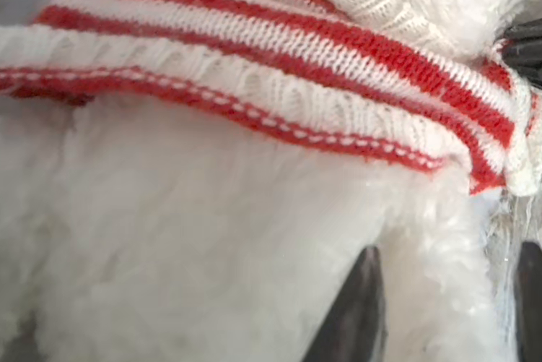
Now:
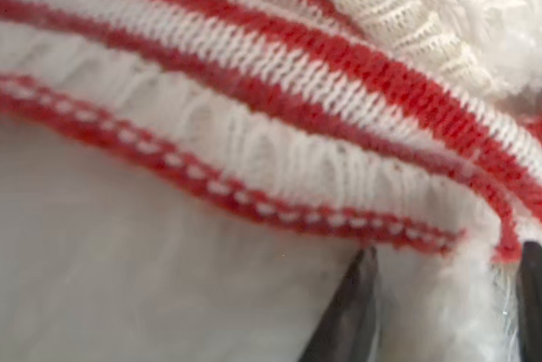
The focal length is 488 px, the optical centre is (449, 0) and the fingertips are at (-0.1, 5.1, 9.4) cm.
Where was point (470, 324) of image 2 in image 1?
[451, 219]
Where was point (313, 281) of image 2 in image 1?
[337, 183]
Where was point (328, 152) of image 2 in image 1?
[337, 98]
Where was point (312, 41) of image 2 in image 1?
[321, 27]
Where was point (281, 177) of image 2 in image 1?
[308, 114]
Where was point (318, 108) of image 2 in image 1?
[329, 70]
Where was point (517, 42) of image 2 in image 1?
[471, 21]
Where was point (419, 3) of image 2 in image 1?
out of view
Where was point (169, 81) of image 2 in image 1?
[228, 60]
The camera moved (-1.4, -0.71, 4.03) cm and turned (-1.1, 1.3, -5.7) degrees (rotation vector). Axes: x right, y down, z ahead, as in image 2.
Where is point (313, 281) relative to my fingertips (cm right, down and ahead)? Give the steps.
Match in image 1: (337, 183)
Lens distortion: small
Without the rotation = (337, 183) rotated by (1.1, -1.3, 5.7) degrees = (309, 161)
Shift in y = 161 - 281 = -120 px
Pixels from centre = 161 - 0 = 161 px
Depth = (focal length * move down - pixels from centre * move ahead) / shift = (488 * (-0.71) - 161 * 4.03) / (-120) = (-346.48 - 648.83) / (-120) = -995.31 / (-120) = 8.3 cm
Right of the camera ~ -2.3 cm
Down from the camera ~ 4.4 cm
Offset = (right, down, depth) - fingertips = (-2.3, 4.4, 8.3) - (-0.1, 5.1, 9.4) = (-2.2, -0.7, -1.1) cm
If I closed now, would that point be between the fingertips? maybe
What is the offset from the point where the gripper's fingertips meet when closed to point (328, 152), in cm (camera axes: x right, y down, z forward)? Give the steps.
Match in image 1: (337, 98)
Lens distortion: small
Without the rotation = (337, 98) rotated by (1.1, -1.3, 5.7) degrees = (317, 77)
Shift in y = 77 - 152 = -75 px
Pixels from centre = 77 - 0 = 77 px
Depth = (focal length * move down - pixels from centre * move ahead) / shift = (488 * (-0.71) - 77 * 4.03) / (-75) = (-346.48 - 310.31) / (-75) = -656.79 / (-75) = 8.8 cm
Right of the camera ~ -2.2 cm
Down from the camera ~ 2.5 cm
Offset = (right, down, depth) - fingertips = (-2.2, 2.5, 8.8) - (-0.1, 5.1, 9.4) = (-2.1, -2.6, -0.6) cm
If I closed now, would that point be between the fingertips? no
